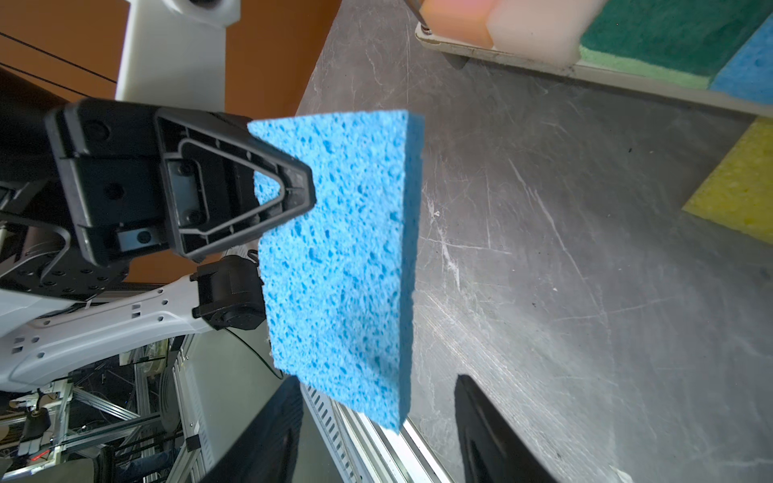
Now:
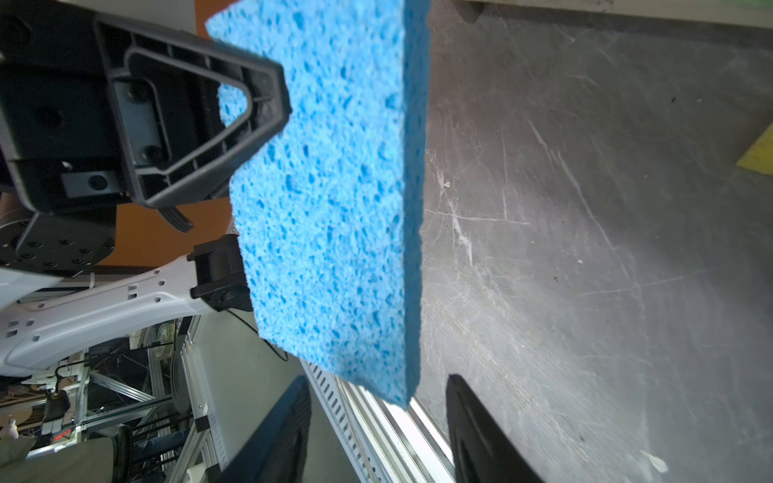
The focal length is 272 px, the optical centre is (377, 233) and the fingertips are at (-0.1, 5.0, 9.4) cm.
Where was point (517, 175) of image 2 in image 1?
[500, 208]
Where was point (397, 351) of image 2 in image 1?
[393, 388]
